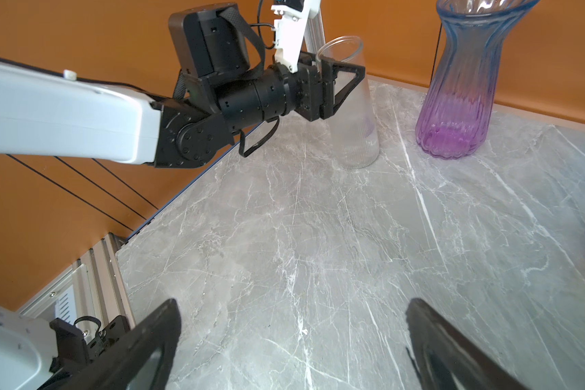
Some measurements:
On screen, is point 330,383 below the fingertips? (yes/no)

yes

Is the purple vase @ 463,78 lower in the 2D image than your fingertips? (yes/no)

no

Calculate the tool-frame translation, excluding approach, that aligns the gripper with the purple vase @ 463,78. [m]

right 0.238 m, up 0.061 m

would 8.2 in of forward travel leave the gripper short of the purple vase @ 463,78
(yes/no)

yes

